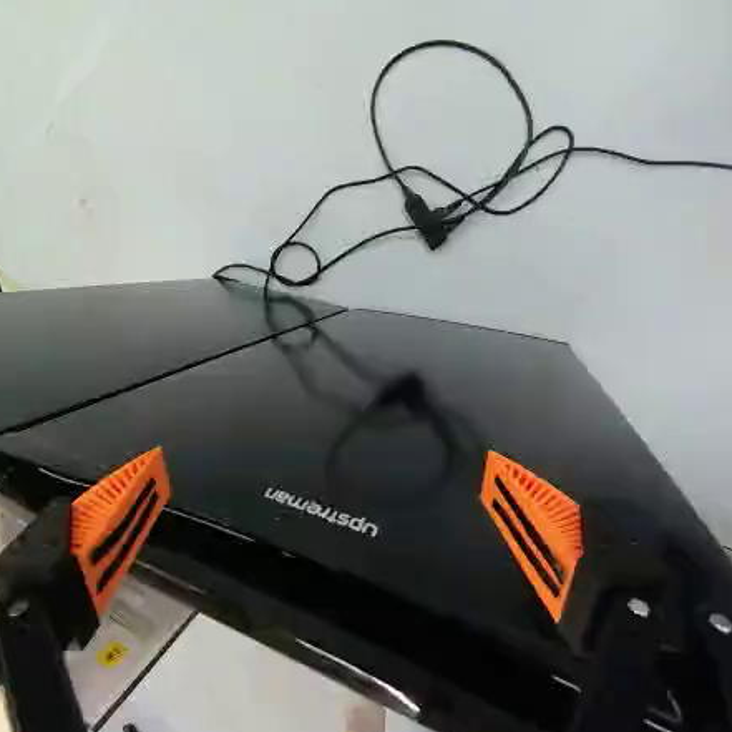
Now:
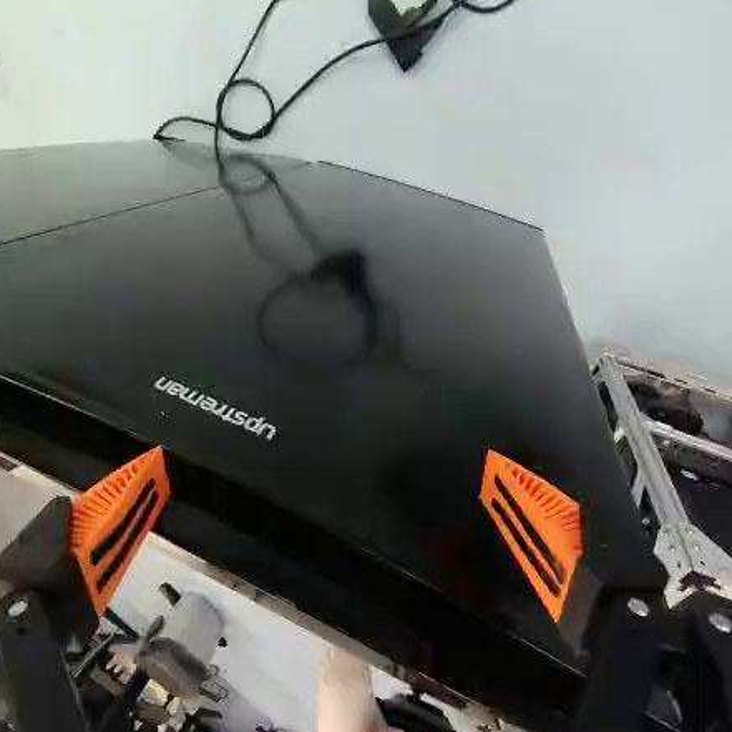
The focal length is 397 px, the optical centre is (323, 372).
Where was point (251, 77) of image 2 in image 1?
[303, 241]
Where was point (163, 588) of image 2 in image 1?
[127, 731]
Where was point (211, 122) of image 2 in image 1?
[265, 270]
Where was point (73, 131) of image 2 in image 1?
[143, 264]
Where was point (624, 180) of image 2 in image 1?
[625, 347]
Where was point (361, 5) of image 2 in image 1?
[398, 201]
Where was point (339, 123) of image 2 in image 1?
[374, 282]
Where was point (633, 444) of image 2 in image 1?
hidden
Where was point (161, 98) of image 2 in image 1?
[225, 249]
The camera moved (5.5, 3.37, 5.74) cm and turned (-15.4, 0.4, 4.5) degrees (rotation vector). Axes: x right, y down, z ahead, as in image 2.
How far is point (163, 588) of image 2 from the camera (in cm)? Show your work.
In image 1: (127, 731)
Lens distortion: too large to triangulate
Depth by eye ≈ 230.7 cm
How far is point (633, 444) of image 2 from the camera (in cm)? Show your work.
In image 1: hidden, so can't triangulate
Depth by eye ≈ 54.3 cm
